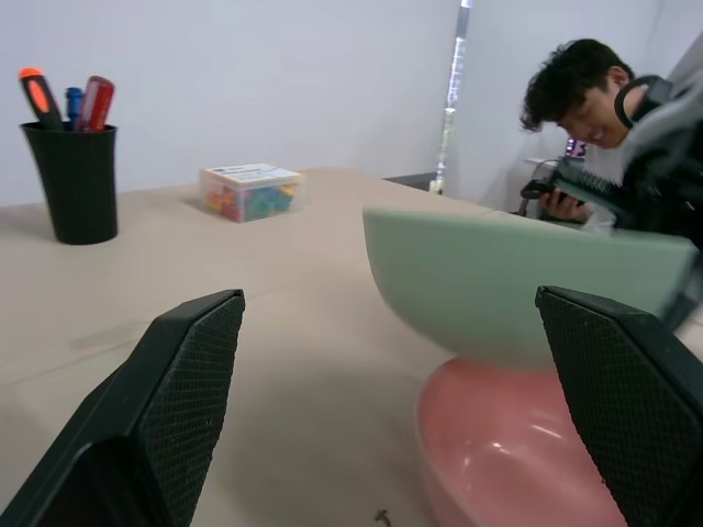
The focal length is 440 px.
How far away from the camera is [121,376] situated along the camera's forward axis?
6.4cm

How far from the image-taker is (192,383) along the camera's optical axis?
0.234 feet

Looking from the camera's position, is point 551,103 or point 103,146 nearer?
point 103,146

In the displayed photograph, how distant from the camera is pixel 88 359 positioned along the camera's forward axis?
28.6 cm

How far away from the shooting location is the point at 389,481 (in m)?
0.208

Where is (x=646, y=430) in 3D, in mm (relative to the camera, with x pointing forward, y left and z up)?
(65, -43, -25)

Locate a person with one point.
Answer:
(598,122)

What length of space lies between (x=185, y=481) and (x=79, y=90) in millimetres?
528

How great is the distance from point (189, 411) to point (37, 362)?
278 mm

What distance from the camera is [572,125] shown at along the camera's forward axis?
0.941 meters

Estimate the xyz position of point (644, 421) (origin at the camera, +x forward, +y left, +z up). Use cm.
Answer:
(6.5, -4.3, -2.4)

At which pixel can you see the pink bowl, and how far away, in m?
(506,449), 0.228 m

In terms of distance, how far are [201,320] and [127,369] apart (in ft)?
0.051

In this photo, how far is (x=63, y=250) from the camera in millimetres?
451

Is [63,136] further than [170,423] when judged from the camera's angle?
Yes

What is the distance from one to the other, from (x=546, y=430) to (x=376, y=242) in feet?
0.474

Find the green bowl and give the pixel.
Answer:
(494, 286)

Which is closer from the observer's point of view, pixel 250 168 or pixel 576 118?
pixel 250 168

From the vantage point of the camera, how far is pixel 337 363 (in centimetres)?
29.9

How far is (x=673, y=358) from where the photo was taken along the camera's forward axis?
0.212 feet
